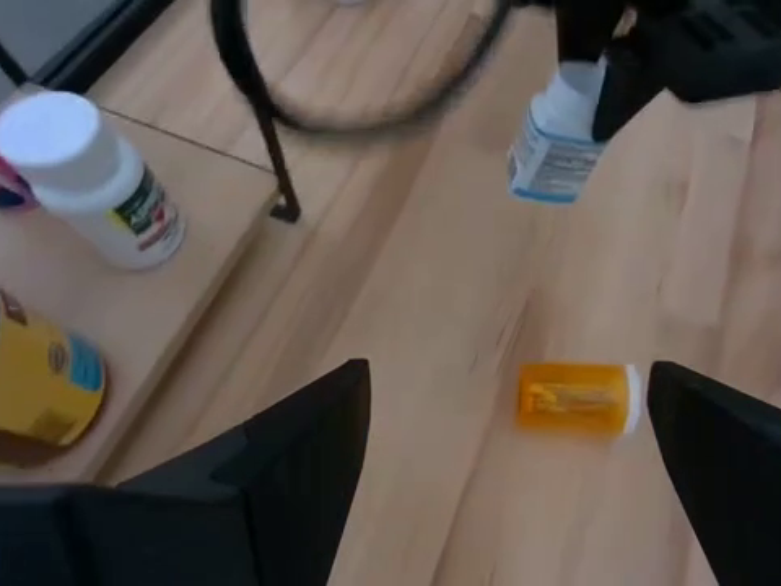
[request] Say the move that gets the fingers lined up with the white bottle at [67, 152].
[reply] 19.0 centimetres left and 3.7 centimetres up
[request] How far must I push the gripper forward so the fingertips line up with the white bottle at [67, 152]?
[reply] approximately 14.3 centimetres
